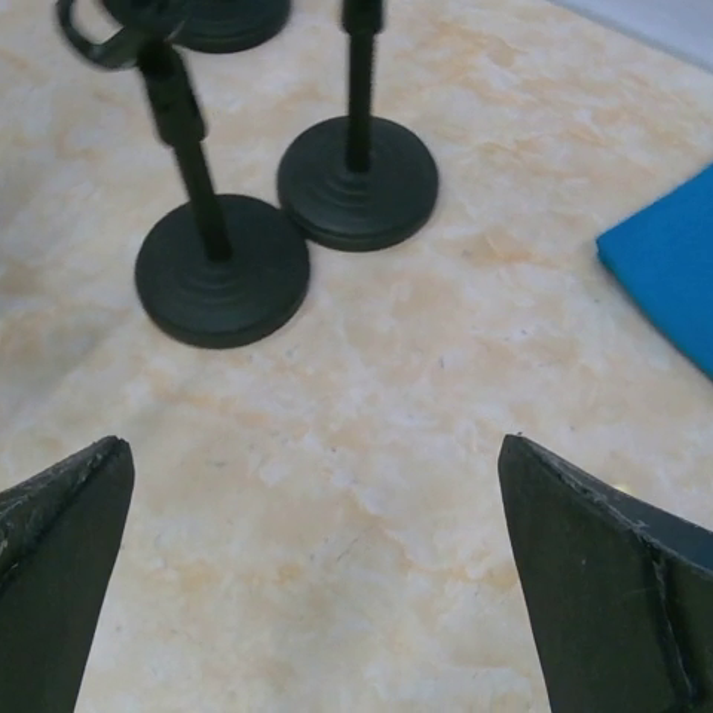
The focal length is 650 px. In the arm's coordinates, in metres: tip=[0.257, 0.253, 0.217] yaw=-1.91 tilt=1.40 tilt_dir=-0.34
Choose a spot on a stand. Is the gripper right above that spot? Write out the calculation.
Stand: pixel (357, 181)
Going straight down, the gripper lands at: (319, 605)
Gap right in the picture ~ 0.023 m
Gap up in the picture ~ 0.259 m
Picture right, in the arm's axes = (cos(yaw), sin(yaw)) = (cos(-1.91), sin(-1.91)) = (-0.333, -0.943)
Picture up, in the arm's axes = (-sin(yaw), cos(yaw)) = (0.943, -0.333)
Move = gap right * picture right + gap up * picture up = 0.023 * (-0.333, -0.943) + 0.259 * (0.943, -0.333) = (0.237, -0.108) m
New position = tip + move = (0.257, 0.253) + (0.237, -0.108) = (0.494, 0.145) m
Distance to move = sqrt(0.237**2 + (-0.108)**2) = 0.260 m
Lined up (within 0.02 m)? 0.260 >= 0.02, so no
